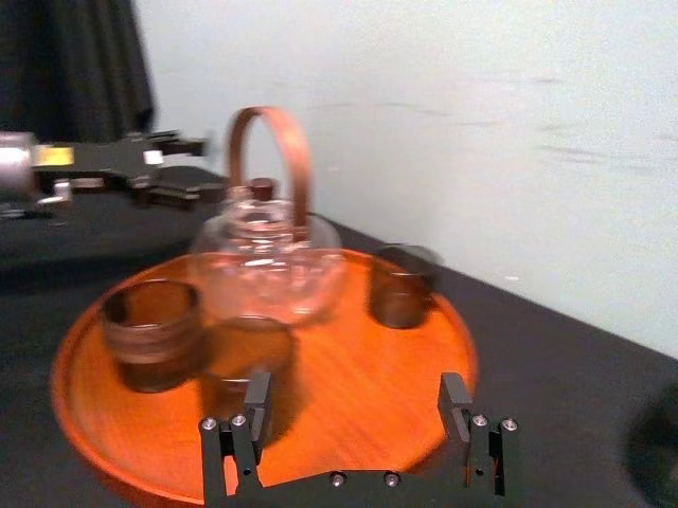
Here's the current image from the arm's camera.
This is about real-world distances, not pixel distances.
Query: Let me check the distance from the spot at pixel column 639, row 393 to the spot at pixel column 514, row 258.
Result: 183 mm
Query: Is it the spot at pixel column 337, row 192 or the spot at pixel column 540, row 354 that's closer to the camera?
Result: the spot at pixel column 540, row 354
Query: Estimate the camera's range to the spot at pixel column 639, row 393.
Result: 331 mm
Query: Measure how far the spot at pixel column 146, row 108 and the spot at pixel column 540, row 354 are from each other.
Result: 978 mm
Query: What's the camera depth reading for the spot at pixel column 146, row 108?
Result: 970 mm
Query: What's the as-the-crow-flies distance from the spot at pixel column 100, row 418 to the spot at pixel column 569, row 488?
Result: 304 mm
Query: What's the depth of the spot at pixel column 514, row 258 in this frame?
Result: 471 mm
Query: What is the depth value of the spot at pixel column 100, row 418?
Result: 277 mm
